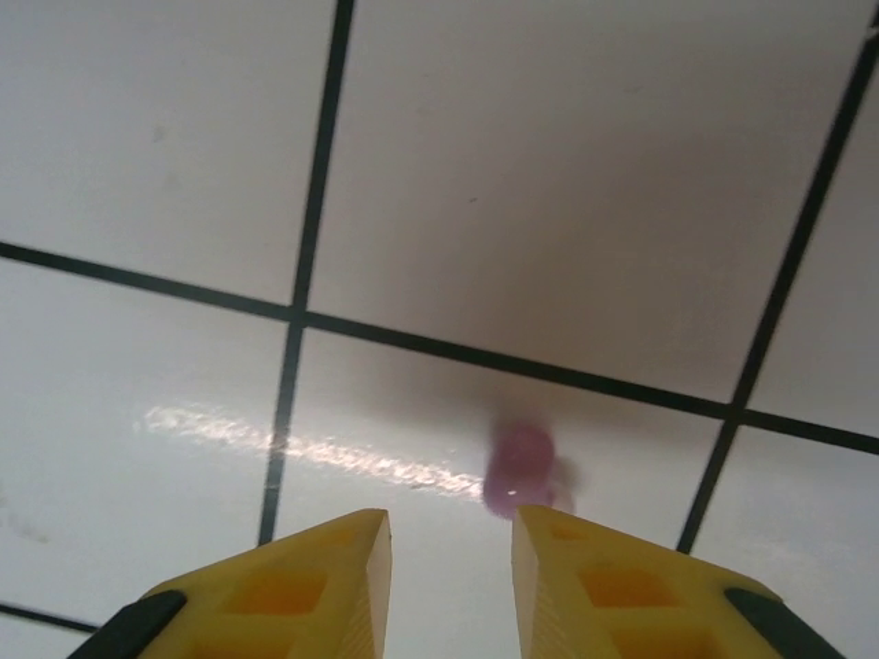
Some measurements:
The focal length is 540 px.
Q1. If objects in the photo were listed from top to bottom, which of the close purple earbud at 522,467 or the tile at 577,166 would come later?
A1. the close purple earbud

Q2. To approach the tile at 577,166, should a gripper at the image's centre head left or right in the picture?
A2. right

